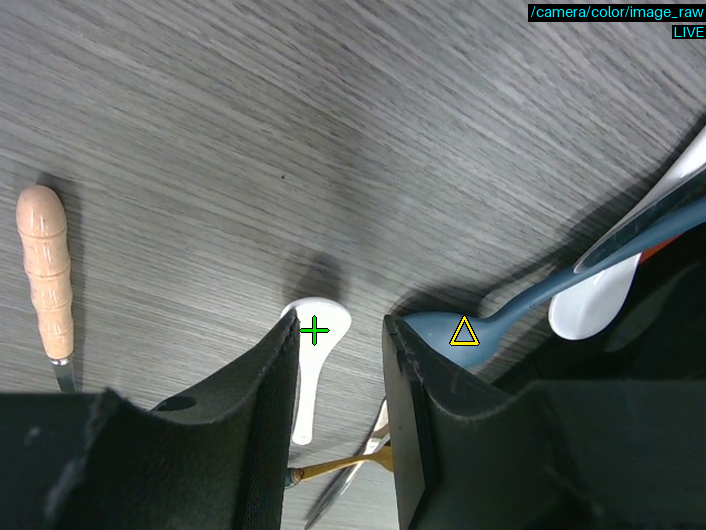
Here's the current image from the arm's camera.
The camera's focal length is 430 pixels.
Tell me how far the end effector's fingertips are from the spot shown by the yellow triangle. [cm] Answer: 4.3 cm
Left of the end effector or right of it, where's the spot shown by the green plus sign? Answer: left
